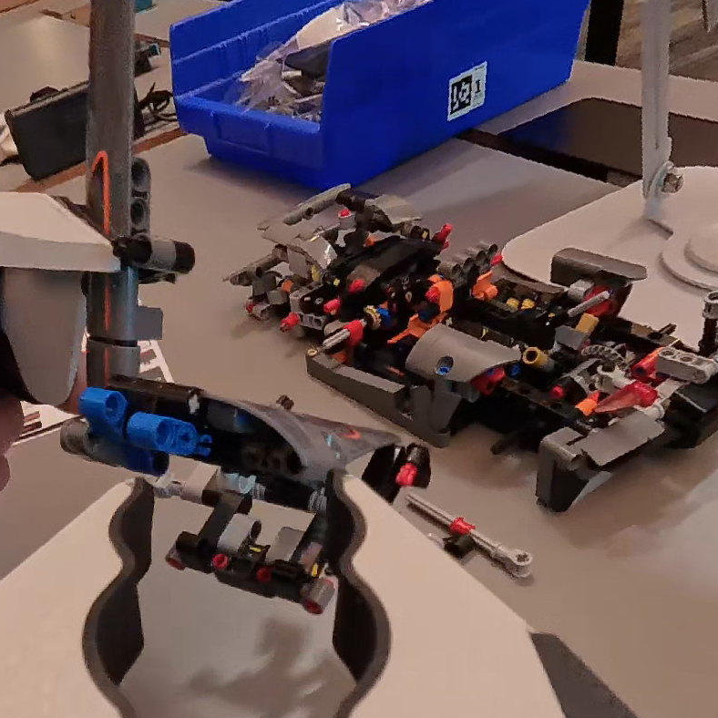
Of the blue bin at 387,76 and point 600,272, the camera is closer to point 600,272.
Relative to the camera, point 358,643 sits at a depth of 9.9 centimetres.
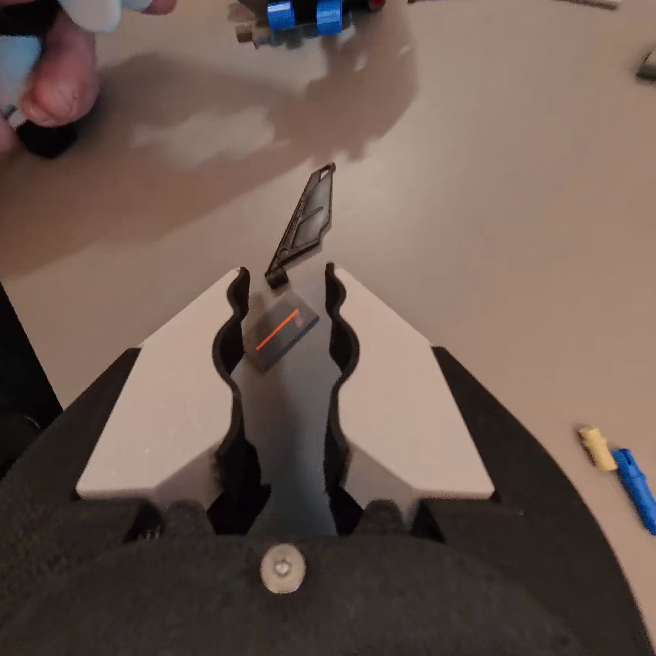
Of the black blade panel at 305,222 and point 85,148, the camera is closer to the black blade panel at 305,222.
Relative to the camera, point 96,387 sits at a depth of 7.7 centimetres.
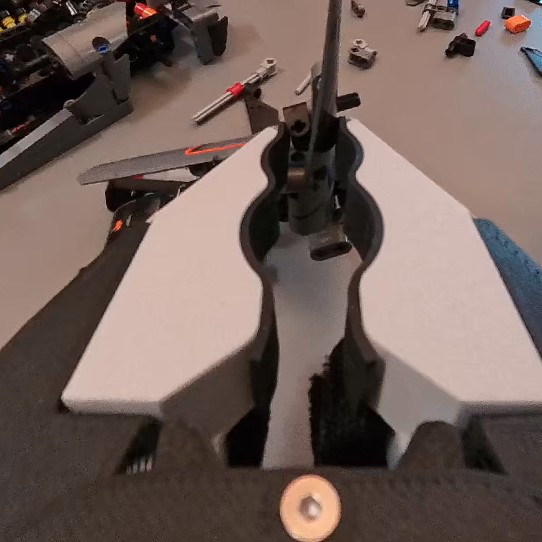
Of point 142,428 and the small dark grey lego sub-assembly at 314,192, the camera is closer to point 142,428.
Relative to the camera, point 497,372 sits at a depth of 6.8 centimetres.
